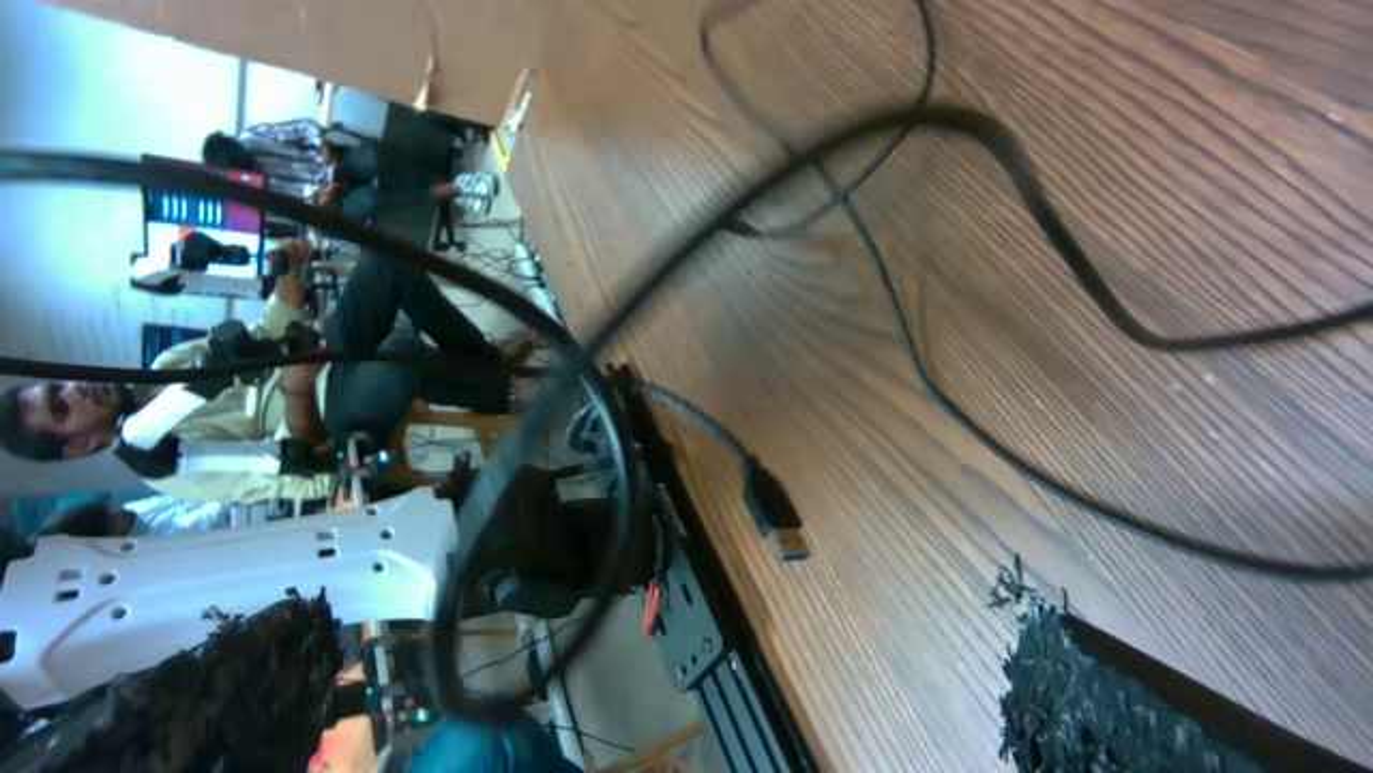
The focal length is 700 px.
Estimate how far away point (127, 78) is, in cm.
299.7
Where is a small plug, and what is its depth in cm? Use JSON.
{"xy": [764, 494], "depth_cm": 42.7}
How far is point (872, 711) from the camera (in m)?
0.36
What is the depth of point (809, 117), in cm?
41.3
